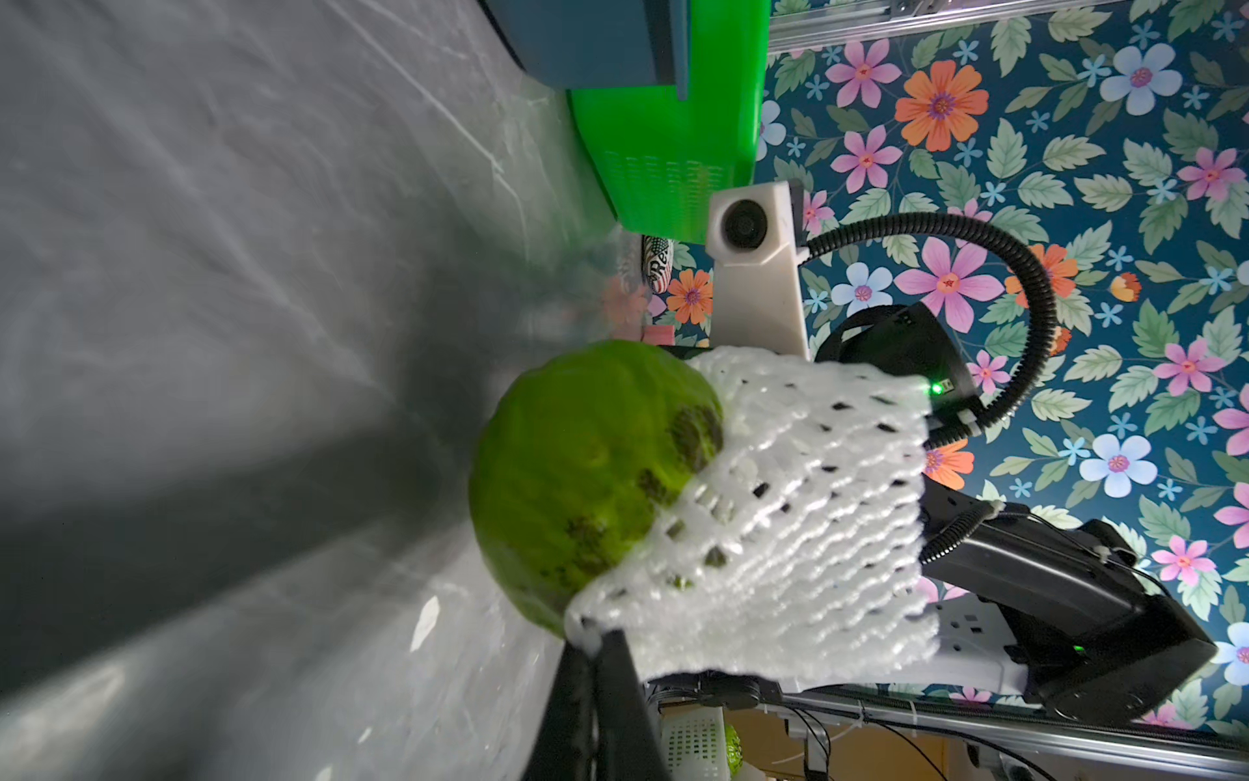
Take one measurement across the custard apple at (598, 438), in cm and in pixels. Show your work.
Actual span ≈ 6.5 cm
Edge pixels: (489, 568), (671, 352)
Span in the image = √((671 - 489)² + (568 - 352)²) = 282 px
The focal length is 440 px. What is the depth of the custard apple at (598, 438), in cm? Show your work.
Depth = focal length × actual span / span in the image = 440 × 6.5 / 282 = 10.1 cm
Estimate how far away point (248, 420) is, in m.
0.070
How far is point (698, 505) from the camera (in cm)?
9.2
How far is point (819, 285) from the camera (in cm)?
74.0
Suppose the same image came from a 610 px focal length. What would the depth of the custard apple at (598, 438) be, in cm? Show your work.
Depth = focal length × actual span / span in the image = 610 × 6.5 / 282 = 14.1 cm
